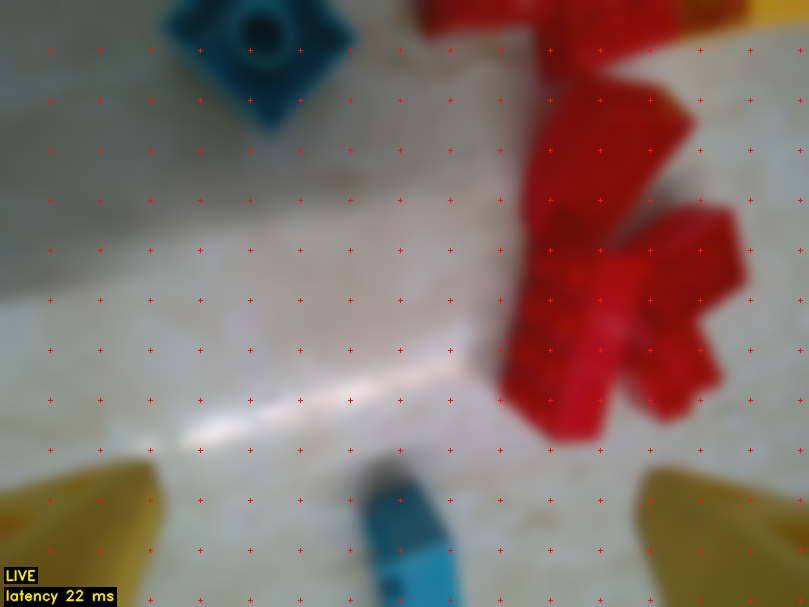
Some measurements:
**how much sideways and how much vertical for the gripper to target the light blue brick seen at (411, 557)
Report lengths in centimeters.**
right 0.4 cm, then down 6.7 cm

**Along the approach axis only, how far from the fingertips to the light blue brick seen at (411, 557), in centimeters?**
about 3.7 cm

